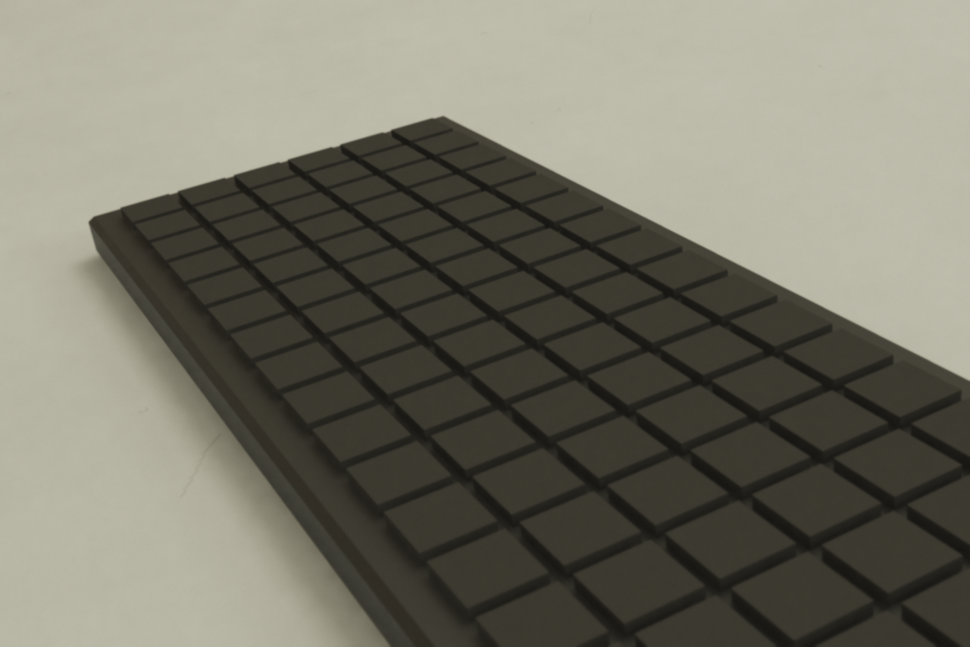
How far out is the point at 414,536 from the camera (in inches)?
9.64

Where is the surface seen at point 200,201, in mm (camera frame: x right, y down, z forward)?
(-89, -38, 419)

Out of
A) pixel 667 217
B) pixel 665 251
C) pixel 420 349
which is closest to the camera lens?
pixel 420 349

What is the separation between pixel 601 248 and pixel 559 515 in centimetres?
11.8

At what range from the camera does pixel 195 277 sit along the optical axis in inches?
14.38

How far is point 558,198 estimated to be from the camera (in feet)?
1.25

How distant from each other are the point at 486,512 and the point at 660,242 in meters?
0.12

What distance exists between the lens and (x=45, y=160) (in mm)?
535

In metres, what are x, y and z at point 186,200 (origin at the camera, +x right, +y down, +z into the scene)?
(-0.095, -0.039, 0.423)

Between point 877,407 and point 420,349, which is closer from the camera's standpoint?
point 877,407

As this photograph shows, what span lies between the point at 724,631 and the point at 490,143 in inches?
10.10

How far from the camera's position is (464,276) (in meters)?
0.34

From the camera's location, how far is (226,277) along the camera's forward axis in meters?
0.36

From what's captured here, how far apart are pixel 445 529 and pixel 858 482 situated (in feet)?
0.25

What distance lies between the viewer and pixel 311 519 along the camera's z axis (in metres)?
0.27

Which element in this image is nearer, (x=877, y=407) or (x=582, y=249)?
(x=877, y=407)

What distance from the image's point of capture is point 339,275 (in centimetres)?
35.4

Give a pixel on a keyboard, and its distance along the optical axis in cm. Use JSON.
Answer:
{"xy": [555, 407], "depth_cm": 27.9}
